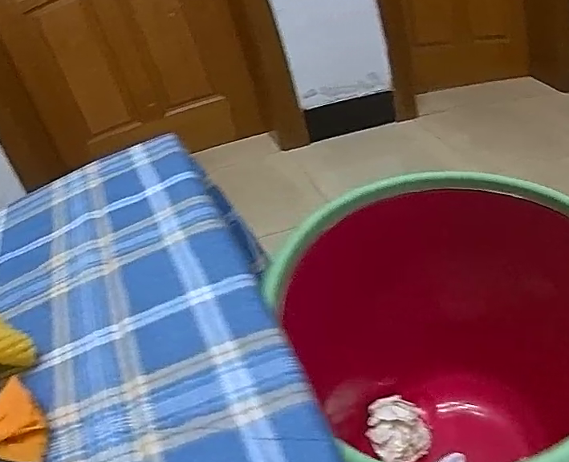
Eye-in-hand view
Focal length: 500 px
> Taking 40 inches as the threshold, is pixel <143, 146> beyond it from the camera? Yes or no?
no
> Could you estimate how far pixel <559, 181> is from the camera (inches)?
It's roughly 52.4 inches from the lens.
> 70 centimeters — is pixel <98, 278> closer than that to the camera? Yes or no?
yes
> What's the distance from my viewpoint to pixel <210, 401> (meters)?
The depth is 0.206 meters.
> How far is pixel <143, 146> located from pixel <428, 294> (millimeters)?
Approximately 302 millimeters.
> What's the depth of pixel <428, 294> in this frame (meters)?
Approximately 0.409 meters.
